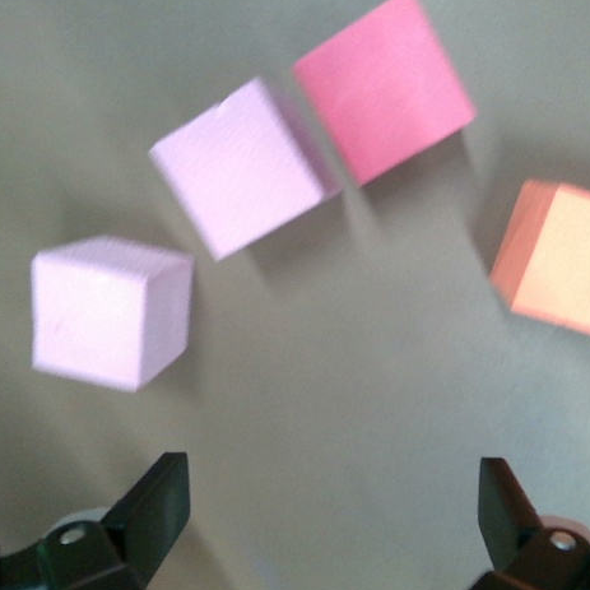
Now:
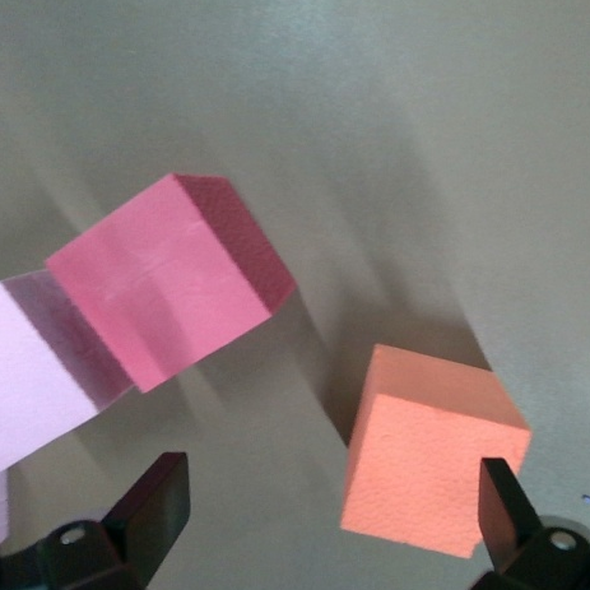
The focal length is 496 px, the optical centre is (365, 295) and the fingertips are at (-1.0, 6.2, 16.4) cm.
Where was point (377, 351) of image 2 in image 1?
[528, 184]
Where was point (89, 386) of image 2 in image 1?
[315, 177]
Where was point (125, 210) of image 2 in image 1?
[365, 22]
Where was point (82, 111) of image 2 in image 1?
out of view
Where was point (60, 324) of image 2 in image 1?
[296, 123]
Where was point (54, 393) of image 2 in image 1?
[288, 179]
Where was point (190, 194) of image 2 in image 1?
[421, 8]
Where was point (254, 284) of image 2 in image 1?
[462, 91]
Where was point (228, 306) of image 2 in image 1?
[440, 109]
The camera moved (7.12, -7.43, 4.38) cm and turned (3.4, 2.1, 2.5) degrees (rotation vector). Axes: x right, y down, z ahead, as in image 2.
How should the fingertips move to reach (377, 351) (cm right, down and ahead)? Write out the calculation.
Match in image 1: (528, 184)
Lens distortion: small
Corrected for the turn = (528, 184) rotated by (-3.4, -2.1, -2.5) degrees = (502, 209)
Parallax in y = 209 - 351 = -142 px
Pixels from centre = 209 - 295 = -86 px
Depth = (focal length * move down - pixels from centre * move ahead) / parallax = (496 * (-7.43) - (-86) * 4.38) / (-142) = (-3685.28 - (-376.68)) / (-142) = -3308.6 / (-142) = 23.3 cm
Right of the camera = (x - centre x) * depth / focal length = (377 - 365) * 23.3 / 496 = 0.6 cm
Down from the camera = (y - centre y) * depth / focal length = (351 - 295) * 23.3 / 496 = 2.6 cm
Offset = (right, down, depth) - fingertips = (0.6, 2.6, 23.3) - (-1.0, 6.2, 16.4) = (1.6, -3.6, 6.9) cm
Is that point where the fingertips would close? no
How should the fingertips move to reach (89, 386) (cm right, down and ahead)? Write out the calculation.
Match in image 1: (315, 177)
Lens distortion: small
Corrected for the turn = (315, 177) rotated by (-3.4, -2.1, -2.5) degrees = (293, 210)
Parallax in x = 293 - 89 = 204 px
Pixels from centre = 293 - 365 = -72 px
Depth = (focal length * move right - pixels from centre * move ahead) / parallax = (496 * 7.12 - (-72) * 4.38) / 204 = (3531.52 - (-315.36)) / 204 = 3846.88 / 204 = 18.9 cm
Right of the camera = (x - centre x) * depth / focal length = (89 - 365) * 18.9 / 496 = -10.5 cm
Down from the camera = (y - centre y) * depth / focal length = (386 - 295) * 18.9 / 496 = 3.5 cm
Offset = (right, down, depth) - fingertips = (-10.5, 3.5, 18.9) - (-1.0, 6.2, 16.4) = (-9.5, -2.7, 2.5) cm
Is that point where the fingertips would close? no
